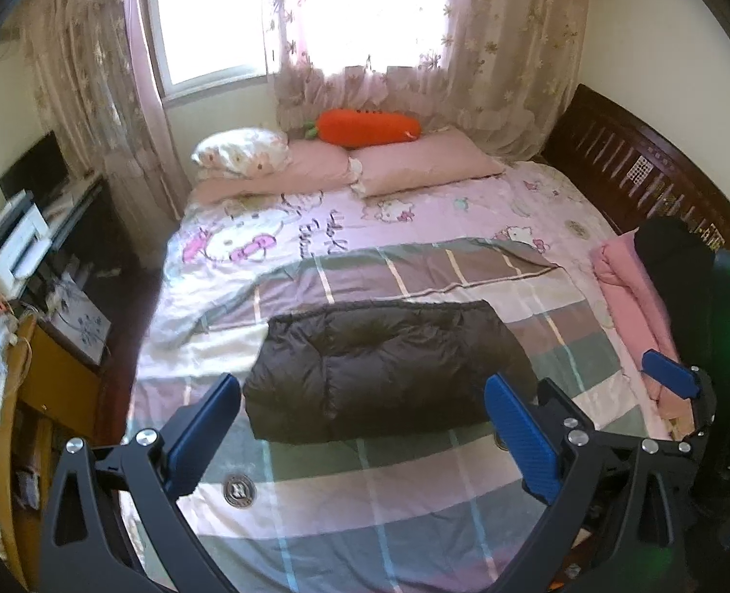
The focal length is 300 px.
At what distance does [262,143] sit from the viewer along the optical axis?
3.381 ft

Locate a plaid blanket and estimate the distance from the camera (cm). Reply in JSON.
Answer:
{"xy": [361, 490], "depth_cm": 53.4}

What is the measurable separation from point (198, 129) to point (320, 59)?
0.69 metres

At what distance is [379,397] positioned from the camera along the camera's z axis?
532 mm

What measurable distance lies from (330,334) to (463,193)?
897 mm

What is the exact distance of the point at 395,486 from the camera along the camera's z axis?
54.0cm

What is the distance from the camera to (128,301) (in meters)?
1.34

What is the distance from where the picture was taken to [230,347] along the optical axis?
0.72 meters

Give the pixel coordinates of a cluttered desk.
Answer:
[26,369]

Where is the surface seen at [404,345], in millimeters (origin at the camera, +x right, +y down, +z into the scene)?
(80, 98, 586)

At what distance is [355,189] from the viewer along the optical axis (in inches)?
44.83

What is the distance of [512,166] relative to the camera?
1342mm

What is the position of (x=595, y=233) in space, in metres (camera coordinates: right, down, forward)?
(1.081, -0.288, 1.056)

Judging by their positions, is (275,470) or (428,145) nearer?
(275,470)

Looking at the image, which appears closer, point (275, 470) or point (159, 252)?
point (275, 470)

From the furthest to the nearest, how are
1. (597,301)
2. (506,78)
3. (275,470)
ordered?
(506,78) > (597,301) > (275,470)

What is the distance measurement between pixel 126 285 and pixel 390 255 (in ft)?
5.33

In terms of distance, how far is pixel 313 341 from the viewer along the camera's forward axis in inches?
23.78

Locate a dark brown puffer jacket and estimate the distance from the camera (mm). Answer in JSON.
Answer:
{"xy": [386, 369], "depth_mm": 557}

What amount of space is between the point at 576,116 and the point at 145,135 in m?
2.36
